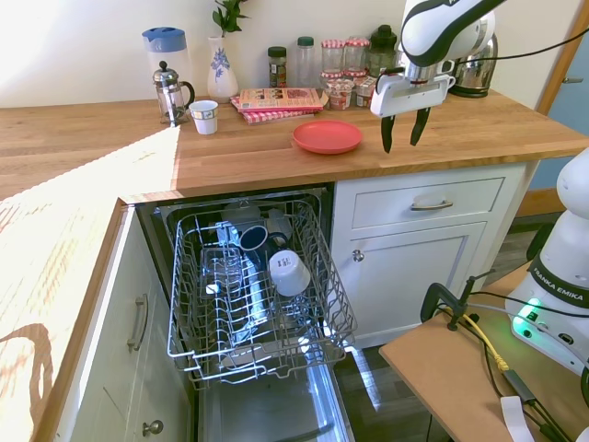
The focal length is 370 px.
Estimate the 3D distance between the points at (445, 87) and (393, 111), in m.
0.146
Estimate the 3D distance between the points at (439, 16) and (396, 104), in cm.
22.4
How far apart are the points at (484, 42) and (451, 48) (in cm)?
9.4
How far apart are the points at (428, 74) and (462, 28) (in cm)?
18.2
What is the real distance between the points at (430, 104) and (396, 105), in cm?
10.3
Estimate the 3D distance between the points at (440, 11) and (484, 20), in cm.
11.4
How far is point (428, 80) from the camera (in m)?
0.796
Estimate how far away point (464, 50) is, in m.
0.643
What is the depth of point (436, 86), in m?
0.820
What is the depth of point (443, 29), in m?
0.581
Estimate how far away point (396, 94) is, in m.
0.779
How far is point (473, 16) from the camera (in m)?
0.546
